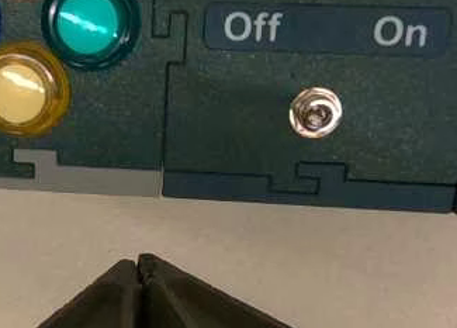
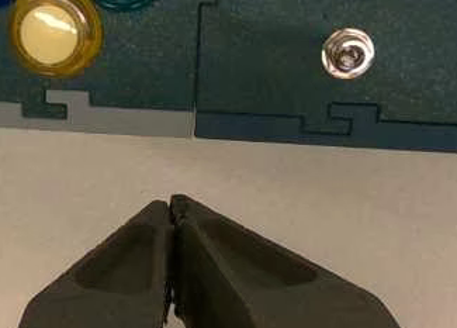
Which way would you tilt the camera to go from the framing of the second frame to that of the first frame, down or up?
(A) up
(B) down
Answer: (A) up
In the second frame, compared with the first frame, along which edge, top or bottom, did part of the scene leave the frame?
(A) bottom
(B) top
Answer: (B) top
